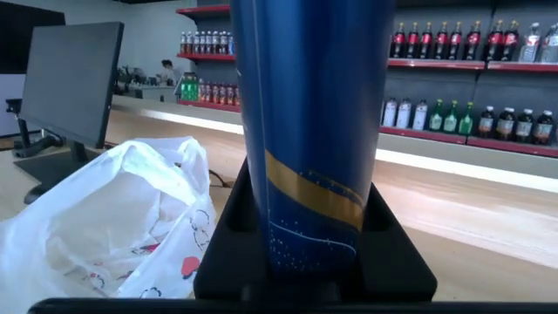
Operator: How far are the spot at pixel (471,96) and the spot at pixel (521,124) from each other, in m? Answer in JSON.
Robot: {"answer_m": 0.340}
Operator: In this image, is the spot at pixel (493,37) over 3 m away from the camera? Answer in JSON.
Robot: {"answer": false}
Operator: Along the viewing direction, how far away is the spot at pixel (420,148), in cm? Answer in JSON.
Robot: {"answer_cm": 48.6}
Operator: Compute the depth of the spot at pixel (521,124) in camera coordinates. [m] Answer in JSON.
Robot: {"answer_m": 1.597}
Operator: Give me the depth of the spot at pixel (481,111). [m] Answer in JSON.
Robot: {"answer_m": 1.768}
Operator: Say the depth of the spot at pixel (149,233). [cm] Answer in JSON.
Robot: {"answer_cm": 48.8}
